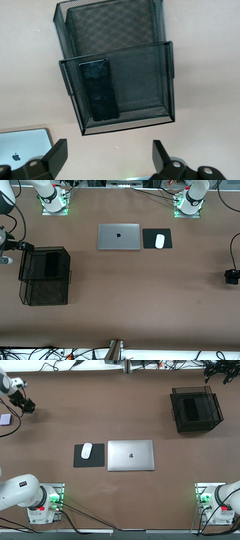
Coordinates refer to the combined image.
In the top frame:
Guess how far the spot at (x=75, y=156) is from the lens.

59.1 cm

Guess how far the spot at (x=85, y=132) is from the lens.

38.5 cm

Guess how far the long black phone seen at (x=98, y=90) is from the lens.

35.4 cm

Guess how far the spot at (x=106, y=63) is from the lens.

33.4 cm

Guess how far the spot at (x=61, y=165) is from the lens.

13.3 cm

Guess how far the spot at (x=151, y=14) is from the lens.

42.6 cm

